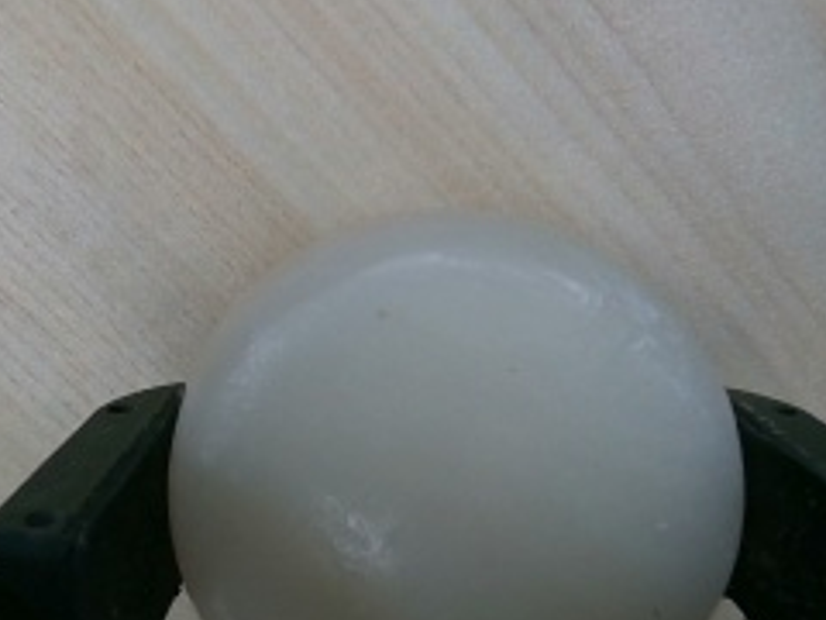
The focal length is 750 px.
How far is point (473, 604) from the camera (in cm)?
7.8
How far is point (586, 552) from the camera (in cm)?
7.7
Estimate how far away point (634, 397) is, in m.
0.075
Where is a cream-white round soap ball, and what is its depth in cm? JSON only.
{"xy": [456, 470], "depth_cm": 7.5}
